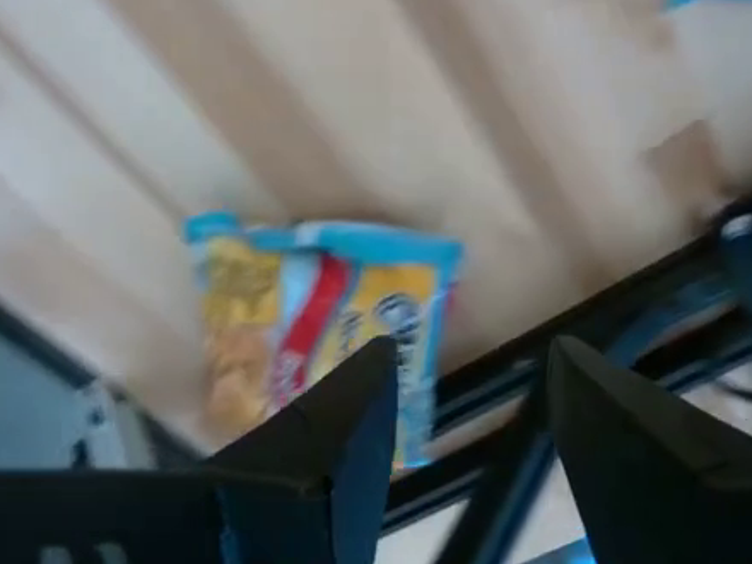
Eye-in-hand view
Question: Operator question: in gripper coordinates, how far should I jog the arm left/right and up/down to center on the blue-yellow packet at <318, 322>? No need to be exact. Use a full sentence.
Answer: The alignment correction needed for the blue-yellow packet at <318, 322> in the tool frame is 6 cm to the left and 5 cm down.

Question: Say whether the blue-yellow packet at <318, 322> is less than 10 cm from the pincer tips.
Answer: no

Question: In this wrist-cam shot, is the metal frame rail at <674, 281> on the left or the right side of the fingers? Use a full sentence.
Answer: In this image, the metal frame rail at <674, 281> sits on the gripper's right.

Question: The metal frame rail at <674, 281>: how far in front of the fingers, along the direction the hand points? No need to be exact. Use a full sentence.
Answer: The approach depth from the fingertips to the metal frame rail at <674, 281> is about 15 cm.

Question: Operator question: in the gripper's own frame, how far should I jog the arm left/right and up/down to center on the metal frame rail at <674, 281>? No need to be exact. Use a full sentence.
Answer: Aligning the claw with the metal frame rail at <674, 281> in the end effector's frame takes 11 cm to the right and 4 cm down.

